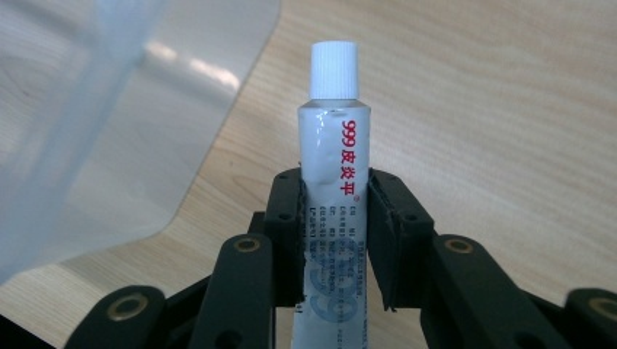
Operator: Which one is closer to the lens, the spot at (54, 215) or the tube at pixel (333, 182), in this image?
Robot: tube at pixel (333, 182)
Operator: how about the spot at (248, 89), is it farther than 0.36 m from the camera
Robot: No
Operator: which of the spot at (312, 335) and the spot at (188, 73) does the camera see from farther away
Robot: spot at (188, 73)
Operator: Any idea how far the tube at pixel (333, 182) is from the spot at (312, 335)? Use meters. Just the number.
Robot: 0.047
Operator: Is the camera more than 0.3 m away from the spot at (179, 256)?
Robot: No
